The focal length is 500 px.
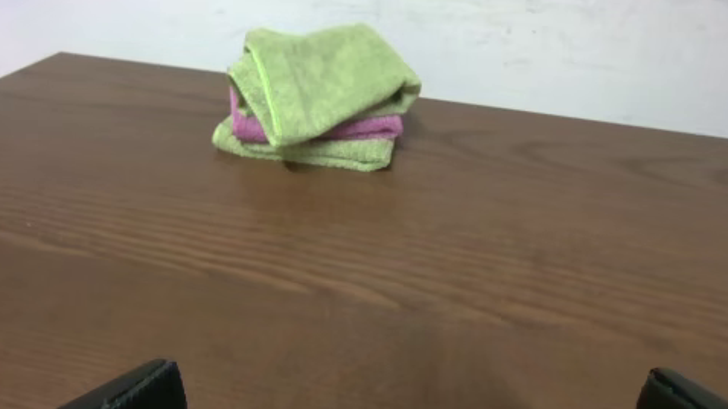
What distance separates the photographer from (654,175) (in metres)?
0.482

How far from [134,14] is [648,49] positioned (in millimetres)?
653

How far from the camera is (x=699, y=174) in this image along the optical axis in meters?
0.487

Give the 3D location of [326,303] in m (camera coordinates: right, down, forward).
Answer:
(-0.024, 0.066, 0.333)

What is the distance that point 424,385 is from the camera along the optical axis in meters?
0.280

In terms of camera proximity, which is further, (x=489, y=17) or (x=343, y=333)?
(x=489, y=17)

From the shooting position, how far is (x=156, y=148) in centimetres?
50.2

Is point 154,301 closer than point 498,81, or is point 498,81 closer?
point 154,301

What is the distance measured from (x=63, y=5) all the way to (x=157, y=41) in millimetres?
133

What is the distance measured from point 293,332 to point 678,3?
0.546m

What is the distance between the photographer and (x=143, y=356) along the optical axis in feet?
0.975

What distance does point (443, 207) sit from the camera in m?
0.427

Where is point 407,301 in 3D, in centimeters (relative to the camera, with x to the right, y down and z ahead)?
(3.0, 6.6, 33.4)

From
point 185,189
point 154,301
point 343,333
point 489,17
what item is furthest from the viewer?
point 489,17

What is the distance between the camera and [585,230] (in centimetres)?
40.4

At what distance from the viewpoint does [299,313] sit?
32.4 centimetres

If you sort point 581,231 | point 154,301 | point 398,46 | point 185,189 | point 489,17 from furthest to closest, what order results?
1. point 398,46
2. point 489,17
3. point 185,189
4. point 581,231
5. point 154,301

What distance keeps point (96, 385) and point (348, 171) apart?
26.7 centimetres

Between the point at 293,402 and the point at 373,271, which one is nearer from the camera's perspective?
the point at 293,402

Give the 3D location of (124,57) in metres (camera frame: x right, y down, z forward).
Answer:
(-0.331, -0.205, 0.721)

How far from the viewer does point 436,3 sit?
0.590 metres

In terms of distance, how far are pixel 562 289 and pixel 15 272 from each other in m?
0.379

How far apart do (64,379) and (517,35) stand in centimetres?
55.1
